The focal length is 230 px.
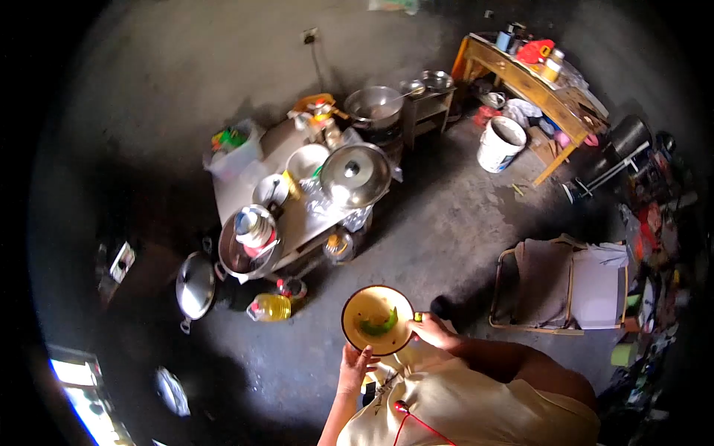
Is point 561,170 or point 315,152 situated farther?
point 561,170

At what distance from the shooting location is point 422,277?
4.593 feet

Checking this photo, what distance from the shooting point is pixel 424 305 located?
1.32 metres

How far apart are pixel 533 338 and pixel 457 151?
58.60 inches

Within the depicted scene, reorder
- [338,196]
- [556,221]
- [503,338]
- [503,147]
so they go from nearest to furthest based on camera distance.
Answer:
[338,196]
[503,338]
[503,147]
[556,221]

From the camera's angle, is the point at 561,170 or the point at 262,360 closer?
the point at 262,360

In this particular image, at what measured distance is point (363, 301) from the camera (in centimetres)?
57.8

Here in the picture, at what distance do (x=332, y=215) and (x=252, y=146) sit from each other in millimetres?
584

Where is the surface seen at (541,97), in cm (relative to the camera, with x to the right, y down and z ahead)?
(114.3, -90.5, 106.1)

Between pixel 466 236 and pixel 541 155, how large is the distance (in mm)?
986

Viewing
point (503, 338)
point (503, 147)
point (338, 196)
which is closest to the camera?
point (338, 196)

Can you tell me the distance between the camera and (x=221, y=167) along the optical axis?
0.98 m

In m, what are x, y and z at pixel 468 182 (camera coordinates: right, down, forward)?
(0.725, -0.355, 1.642)

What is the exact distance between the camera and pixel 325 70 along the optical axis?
42.09 inches

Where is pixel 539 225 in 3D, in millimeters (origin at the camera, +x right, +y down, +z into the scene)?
(1346, -24, 1522)

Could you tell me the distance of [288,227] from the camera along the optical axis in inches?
39.50

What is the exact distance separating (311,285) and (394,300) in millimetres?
893

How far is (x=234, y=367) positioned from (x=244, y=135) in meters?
1.55

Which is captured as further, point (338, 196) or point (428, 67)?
point (428, 67)

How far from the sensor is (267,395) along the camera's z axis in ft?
3.87

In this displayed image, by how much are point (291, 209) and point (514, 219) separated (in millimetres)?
1534

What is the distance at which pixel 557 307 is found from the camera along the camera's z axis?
0.96m

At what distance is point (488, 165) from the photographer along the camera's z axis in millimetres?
1584
